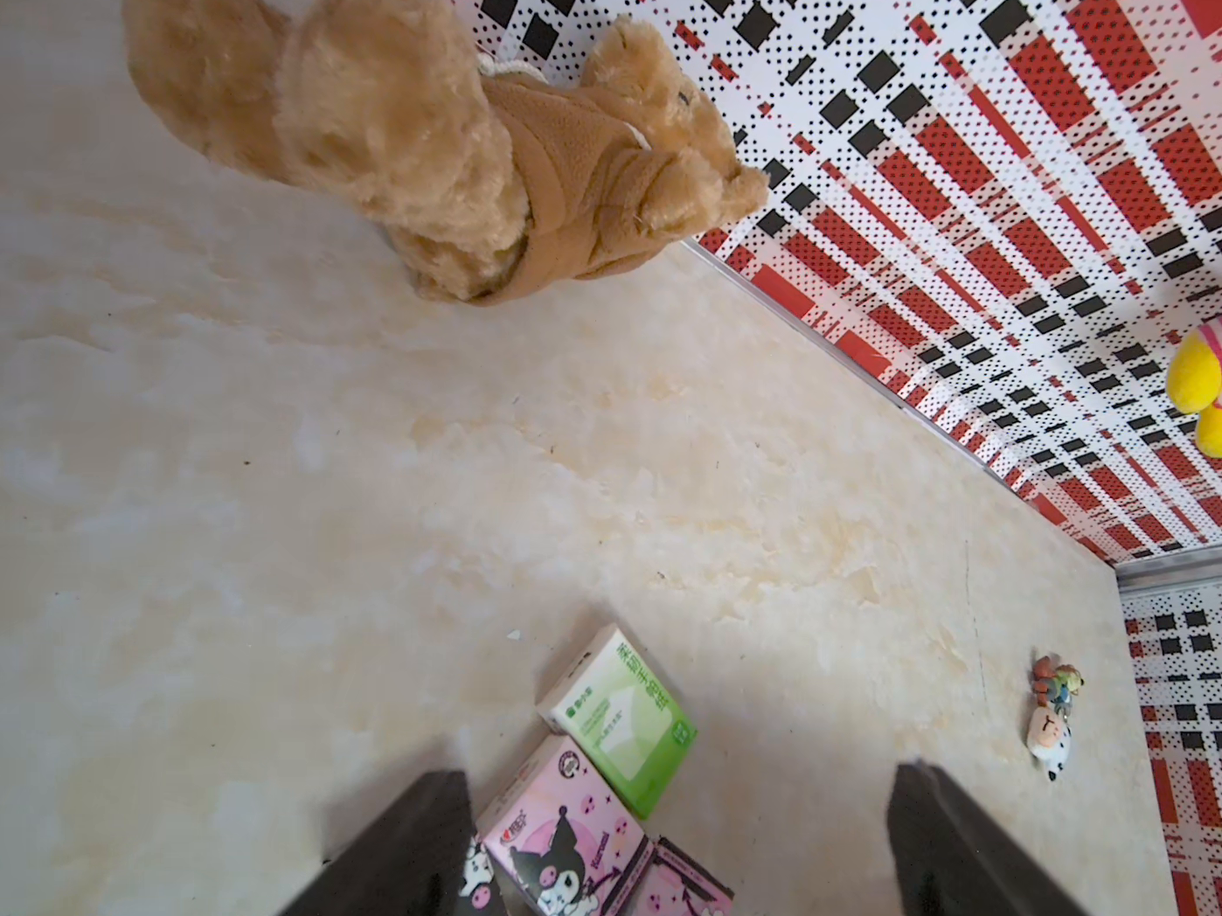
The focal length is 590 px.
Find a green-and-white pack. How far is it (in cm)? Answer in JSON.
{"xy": [608, 702], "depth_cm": 29.7}
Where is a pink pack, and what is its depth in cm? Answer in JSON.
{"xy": [567, 844], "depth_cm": 26.6}
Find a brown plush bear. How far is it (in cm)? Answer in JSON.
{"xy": [521, 184], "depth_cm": 26.9}
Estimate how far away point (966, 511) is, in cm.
63.2
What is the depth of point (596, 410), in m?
0.383
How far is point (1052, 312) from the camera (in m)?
0.542
